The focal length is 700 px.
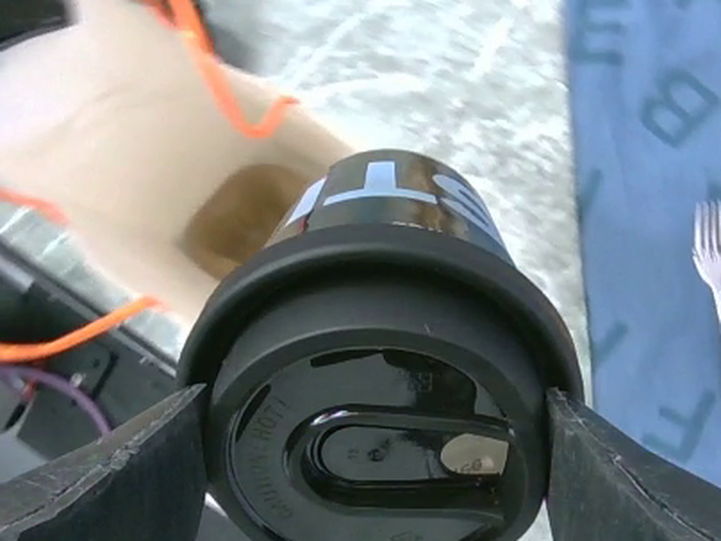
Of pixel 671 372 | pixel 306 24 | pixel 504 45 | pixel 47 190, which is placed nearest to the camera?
pixel 47 190

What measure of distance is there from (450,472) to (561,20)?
20.43 inches

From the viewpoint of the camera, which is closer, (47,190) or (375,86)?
(47,190)

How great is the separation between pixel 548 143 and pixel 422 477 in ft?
1.52

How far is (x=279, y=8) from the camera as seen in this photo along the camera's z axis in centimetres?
65.1

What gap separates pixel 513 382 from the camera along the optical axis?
12.6 cm

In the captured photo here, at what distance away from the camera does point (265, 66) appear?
64.4 centimetres

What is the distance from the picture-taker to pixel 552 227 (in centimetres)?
55.0

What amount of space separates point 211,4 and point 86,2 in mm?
312

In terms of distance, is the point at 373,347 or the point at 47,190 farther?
the point at 47,190

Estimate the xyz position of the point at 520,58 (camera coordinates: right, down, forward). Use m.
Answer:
(0.131, -0.174, 0.582)

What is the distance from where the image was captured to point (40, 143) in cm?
40.5

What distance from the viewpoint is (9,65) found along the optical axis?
0.38m

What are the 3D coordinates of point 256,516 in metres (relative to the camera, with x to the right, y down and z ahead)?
(-0.023, 0.053, 0.149)

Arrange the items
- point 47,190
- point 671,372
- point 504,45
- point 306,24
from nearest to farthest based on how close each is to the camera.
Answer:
point 47,190 < point 671,372 < point 504,45 < point 306,24

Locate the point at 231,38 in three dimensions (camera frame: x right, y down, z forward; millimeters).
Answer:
(-117, -210, 659)

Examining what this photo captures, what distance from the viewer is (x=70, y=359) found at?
638 mm

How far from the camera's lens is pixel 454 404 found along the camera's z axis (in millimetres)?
135

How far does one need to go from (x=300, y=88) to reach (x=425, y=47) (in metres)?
0.11

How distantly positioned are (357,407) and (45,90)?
0.33 m

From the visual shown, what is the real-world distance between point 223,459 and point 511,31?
0.53m

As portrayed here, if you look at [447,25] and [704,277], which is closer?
[704,277]

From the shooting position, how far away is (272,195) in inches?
22.33
